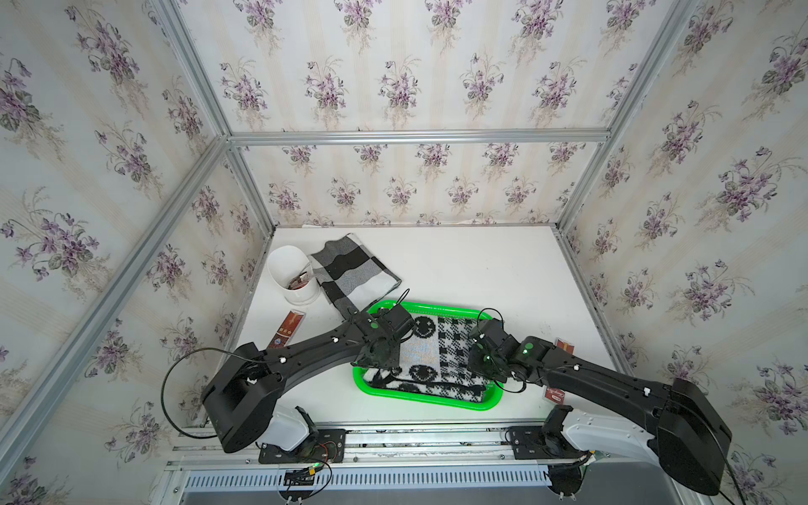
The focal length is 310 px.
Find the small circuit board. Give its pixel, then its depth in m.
(297, 476), 0.720 m
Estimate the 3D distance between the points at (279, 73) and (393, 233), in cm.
63.4
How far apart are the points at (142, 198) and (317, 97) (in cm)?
51.6
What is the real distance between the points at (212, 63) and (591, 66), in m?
1.032
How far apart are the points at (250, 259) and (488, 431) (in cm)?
96.2
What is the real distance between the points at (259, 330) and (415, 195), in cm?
70.6
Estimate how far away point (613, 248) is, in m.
1.001
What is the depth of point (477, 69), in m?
0.855
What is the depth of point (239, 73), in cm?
83.9
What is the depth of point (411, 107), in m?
0.933
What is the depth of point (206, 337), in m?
0.875
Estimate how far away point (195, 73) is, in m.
0.805
